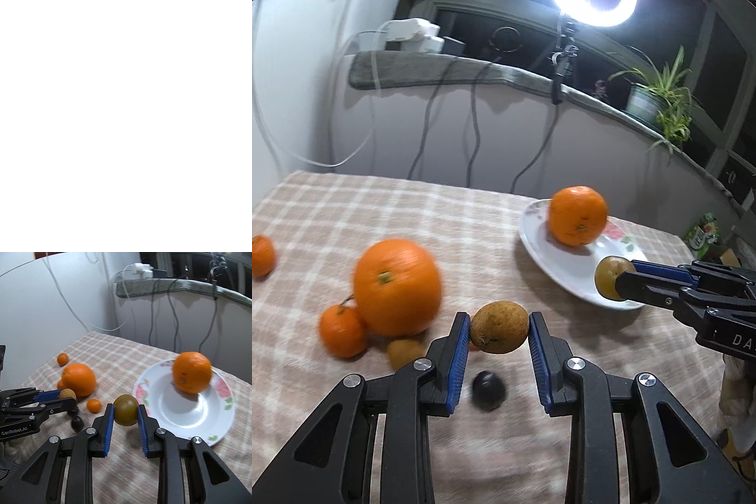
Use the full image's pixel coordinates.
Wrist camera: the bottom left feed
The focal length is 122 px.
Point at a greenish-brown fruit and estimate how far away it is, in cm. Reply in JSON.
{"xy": [126, 410], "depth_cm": 11.6}
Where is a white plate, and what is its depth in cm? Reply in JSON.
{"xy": [220, 426], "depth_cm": 12.9}
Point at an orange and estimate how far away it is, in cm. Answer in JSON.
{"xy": [191, 374], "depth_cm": 16.5}
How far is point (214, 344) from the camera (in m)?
0.350
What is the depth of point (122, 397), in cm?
12.9
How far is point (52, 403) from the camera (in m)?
0.135
